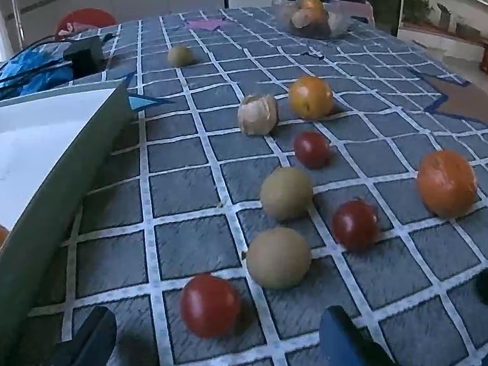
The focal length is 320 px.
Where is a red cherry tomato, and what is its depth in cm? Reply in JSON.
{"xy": [208, 303], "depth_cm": 11.1}
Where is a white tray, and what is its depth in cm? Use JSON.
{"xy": [17, 163], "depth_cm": 21.3}
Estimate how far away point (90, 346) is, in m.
0.086
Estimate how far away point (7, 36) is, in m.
1.124
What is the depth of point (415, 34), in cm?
177.6
